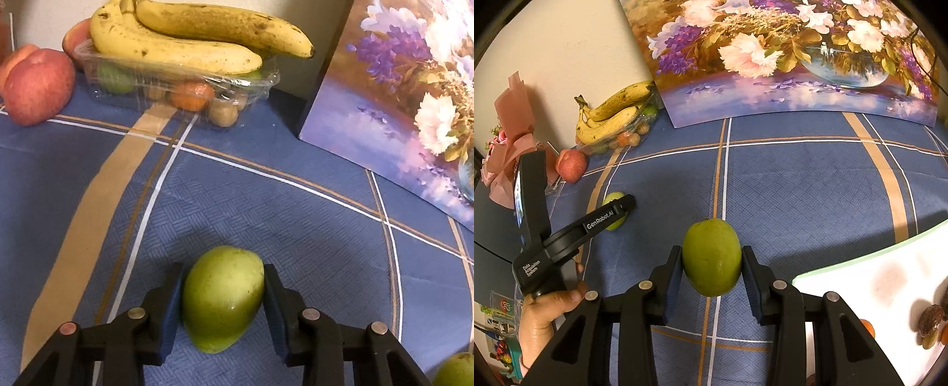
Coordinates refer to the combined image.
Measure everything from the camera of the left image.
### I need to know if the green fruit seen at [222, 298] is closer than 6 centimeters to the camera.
no

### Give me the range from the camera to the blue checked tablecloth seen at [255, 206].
roughly 15.7 centimeters

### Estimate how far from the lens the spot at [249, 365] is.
roughly 9.7 centimeters

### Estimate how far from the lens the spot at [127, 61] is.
roughly 14.8 centimeters

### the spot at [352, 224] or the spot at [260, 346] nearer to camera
the spot at [260, 346]

